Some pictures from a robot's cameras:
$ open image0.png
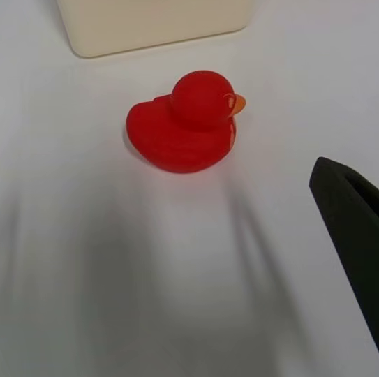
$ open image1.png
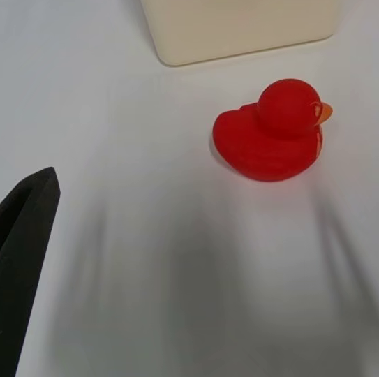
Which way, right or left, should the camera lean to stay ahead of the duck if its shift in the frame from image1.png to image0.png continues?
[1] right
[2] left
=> [2]
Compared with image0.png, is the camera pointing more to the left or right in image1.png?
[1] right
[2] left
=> [2]
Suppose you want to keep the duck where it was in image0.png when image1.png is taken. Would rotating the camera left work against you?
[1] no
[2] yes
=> [2]
